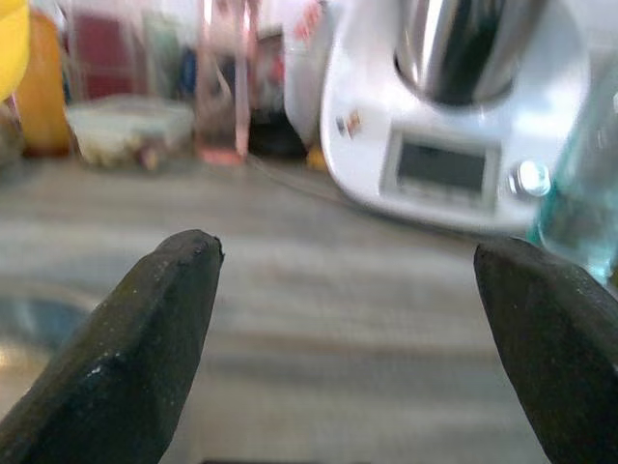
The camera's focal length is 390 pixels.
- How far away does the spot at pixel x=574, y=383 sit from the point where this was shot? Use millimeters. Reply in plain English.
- It's 64 millimeters away.
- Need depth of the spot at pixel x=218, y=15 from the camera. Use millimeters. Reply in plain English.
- It's about 473 millimeters away.
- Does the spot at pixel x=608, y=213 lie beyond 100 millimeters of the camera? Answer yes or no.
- yes
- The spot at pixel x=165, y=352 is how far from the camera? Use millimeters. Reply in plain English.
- About 67 millimeters.
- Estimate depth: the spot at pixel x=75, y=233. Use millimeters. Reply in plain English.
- Its depth is about 309 millimeters.
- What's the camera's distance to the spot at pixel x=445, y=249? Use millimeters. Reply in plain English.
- It's 386 millimeters away.
